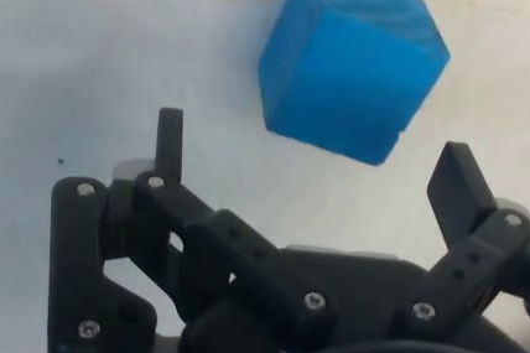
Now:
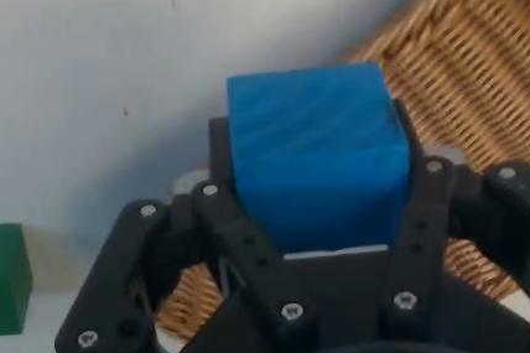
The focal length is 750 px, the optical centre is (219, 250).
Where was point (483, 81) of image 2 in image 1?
out of view
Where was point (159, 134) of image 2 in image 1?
out of view
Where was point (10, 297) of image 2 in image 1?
out of view
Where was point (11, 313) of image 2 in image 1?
out of view
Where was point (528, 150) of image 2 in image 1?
out of view
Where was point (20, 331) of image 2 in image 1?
out of view
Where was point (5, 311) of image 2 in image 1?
out of view
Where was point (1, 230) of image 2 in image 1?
out of view
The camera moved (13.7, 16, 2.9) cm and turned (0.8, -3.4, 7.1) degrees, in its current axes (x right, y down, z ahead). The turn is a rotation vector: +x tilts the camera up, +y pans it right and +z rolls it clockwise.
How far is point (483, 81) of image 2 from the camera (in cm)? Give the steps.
Same point in image 1: out of view, so can't triangulate
Depth ≈ 40.8 cm
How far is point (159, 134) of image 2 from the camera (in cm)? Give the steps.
Same point in image 1: out of view, so can't triangulate
Depth ≈ 43.1 cm
